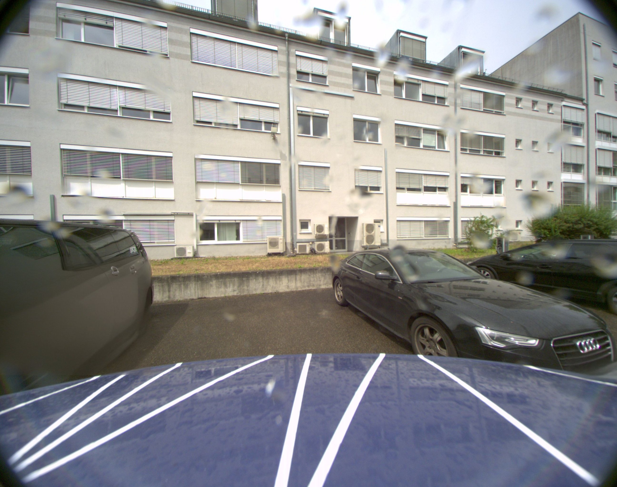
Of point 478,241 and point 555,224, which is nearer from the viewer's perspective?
point 478,241

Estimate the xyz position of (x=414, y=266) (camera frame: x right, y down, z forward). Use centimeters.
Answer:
(179, 36, 369)

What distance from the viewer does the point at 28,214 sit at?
29.8 ft

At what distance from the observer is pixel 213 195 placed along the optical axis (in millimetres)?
11020

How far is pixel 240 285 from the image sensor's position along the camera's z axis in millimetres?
6077

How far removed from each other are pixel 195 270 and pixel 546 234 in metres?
17.6

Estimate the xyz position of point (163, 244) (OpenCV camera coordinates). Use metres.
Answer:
(-7.11, -0.05, 10.53)

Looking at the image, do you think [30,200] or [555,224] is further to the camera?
[555,224]

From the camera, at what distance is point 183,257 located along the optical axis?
1028 cm

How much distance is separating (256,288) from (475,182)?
17.0 m

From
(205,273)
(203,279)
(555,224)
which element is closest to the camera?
(203,279)

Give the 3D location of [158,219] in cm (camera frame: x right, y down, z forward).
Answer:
(-722, -125, 1032)

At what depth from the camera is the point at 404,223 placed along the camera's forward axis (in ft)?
45.5

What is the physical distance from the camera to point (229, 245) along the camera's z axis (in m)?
11.3

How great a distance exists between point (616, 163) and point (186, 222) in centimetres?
3516

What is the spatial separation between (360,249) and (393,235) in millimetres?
2436

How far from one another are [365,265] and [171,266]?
26.6 feet

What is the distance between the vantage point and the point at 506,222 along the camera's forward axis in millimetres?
16018

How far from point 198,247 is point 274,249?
374cm

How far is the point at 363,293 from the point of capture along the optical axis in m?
3.84

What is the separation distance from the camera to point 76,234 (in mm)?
9577

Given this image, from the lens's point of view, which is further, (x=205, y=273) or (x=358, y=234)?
(x=358, y=234)

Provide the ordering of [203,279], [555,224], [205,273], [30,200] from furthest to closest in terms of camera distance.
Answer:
1. [555,224]
2. [30,200]
3. [205,273]
4. [203,279]
